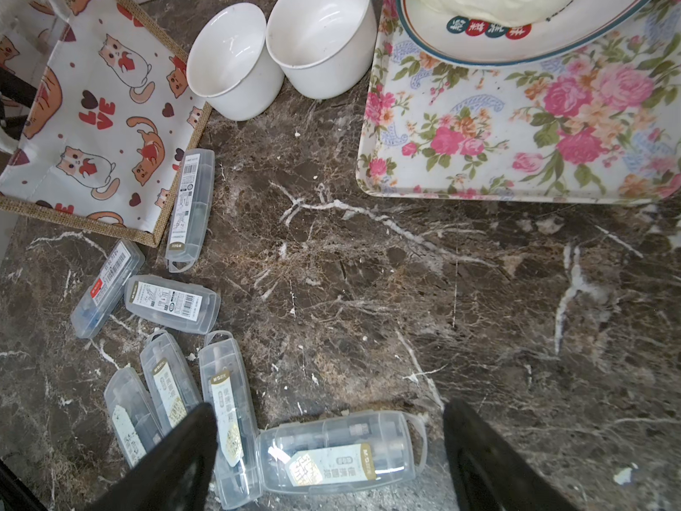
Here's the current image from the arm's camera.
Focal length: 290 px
Could you check if the spot at pixel 356,351 is closer to the camera than 120 millimeters? Write 1 for yes and 0 for no. 0
distance from camera to the spot at pixel 506,309? Roughly is fine. 212 millimeters
From the camera's point of view, is the spot at pixel 657,354 or the spot at pixel 484,102 farther away? the spot at pixel 484,102
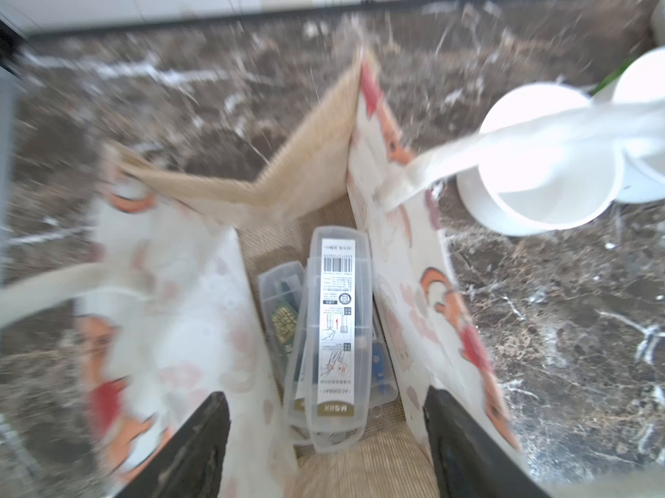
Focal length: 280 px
Could you check if the spot at pixel 415,396 is closer to the camera than 100 millimeters? Write 1 for yes and 0 for no. 0
distance from camera to the spot at pixel 285,101? Roughly is fine. 275 millimeters
From the camera's point of view, is the spot at pixel 282,384 or the spot at pixel 92,69 farther away? the spot at pixel 92,69
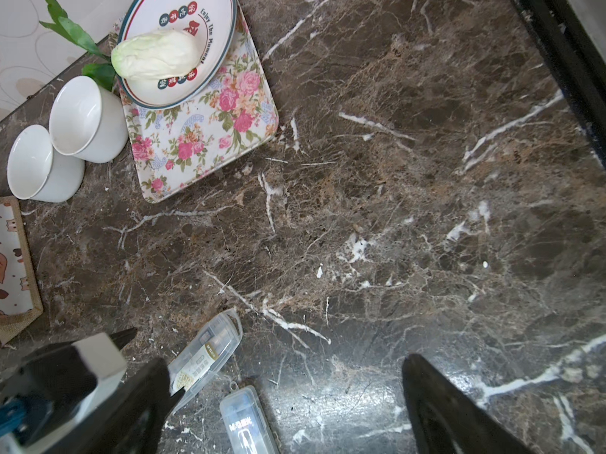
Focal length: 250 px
Could you check if the spot at pixel 461,195 is closer to the camera than 500 millimeters? Write 1 for yes and 0 for no. 1
distance from camera to the spot at pixel 432,263? Roughly is fine. 253 millimeters
From the camera's point of view, is the spot at pixel 566,203 or the spot at pixel 238,366 farther away? the spot at pixel 238,366
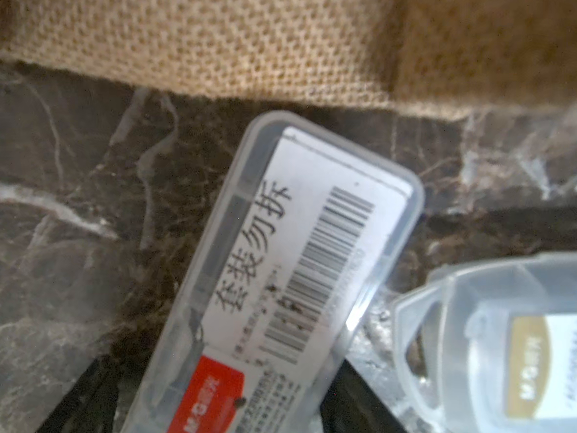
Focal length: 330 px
Could you check if the spot at pixel 313,213 is closer to the camera than 100 millimeters? Write 1 for yes and 0 for no. 1
distance from camera to the spot at pixel 346,45? Roughly is fine. 75 millimeters
From the camera's point of view, is the spot at pixel 446,193 or the spot at pixel 140,46 farther away? the spot at pixel 446,193
